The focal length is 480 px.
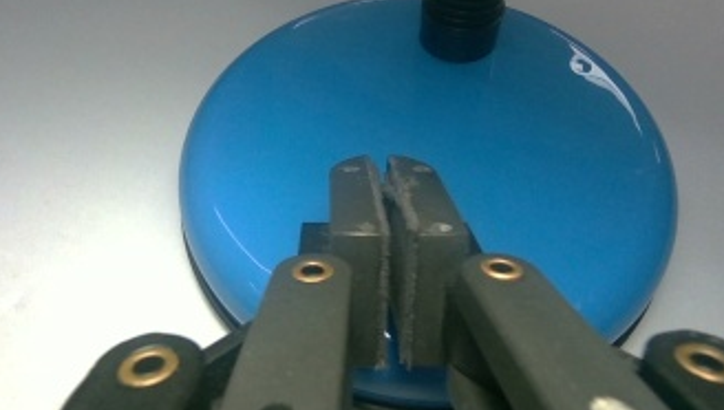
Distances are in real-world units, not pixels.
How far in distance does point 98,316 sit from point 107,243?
0.075 ft

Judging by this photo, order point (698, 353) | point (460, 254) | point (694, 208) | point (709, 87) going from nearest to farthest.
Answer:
point (698, 353) < point (460, 254) < point (694, 208) < point (709, 87)

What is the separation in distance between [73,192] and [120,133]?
0.027 meters

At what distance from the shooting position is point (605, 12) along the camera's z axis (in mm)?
205

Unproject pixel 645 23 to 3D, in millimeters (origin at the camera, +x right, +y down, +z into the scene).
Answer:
(117, -75, 202)

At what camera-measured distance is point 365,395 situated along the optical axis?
11.1 cm

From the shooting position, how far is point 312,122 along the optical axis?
134mm

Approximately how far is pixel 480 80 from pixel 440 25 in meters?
0.020

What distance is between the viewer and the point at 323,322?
0.205 ft

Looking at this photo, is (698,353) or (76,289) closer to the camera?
(698,353)

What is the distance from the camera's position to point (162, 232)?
14.1cm

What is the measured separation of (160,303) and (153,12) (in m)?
0.135

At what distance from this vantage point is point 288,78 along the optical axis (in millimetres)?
143

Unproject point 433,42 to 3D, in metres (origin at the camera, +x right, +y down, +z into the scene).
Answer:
(0.022, -0.050, 0.148)

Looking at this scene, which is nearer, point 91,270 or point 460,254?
point 460,254

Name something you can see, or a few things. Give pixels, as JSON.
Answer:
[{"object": "small dark rectangular switch", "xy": [312, 236]}]

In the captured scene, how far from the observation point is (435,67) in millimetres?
147

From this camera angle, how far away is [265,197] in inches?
4.75
